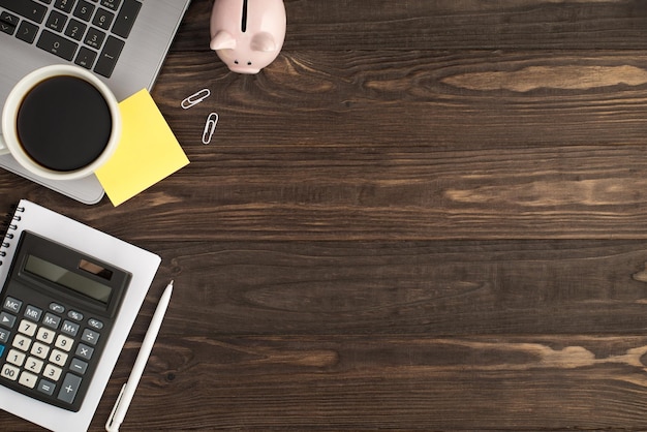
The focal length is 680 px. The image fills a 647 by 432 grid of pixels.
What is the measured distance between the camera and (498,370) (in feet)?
2.54

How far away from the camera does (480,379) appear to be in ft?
2.54

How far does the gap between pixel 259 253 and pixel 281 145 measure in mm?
124

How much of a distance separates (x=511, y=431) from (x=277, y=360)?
28cm

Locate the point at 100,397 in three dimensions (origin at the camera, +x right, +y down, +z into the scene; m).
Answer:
(-0.25, 0.20, 0.75)

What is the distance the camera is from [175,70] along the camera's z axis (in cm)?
76

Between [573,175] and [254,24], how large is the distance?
1.28ft

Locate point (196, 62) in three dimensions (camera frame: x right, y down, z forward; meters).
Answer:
(-0.14, -0.17, 0.76)

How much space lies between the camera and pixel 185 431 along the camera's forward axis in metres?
0.77

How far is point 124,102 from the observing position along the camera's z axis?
73 centimetres

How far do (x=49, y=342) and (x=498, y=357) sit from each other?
1.62ft

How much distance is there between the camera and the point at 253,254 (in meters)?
0.77

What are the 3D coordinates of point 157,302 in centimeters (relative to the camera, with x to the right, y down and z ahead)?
(-19, 10, 77)

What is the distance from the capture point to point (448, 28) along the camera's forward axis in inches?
30.1

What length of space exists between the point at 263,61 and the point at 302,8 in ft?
0.34

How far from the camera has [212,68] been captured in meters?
0.76

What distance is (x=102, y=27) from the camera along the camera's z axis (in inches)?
28.0

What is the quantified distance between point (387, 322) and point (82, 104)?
0.40 metres
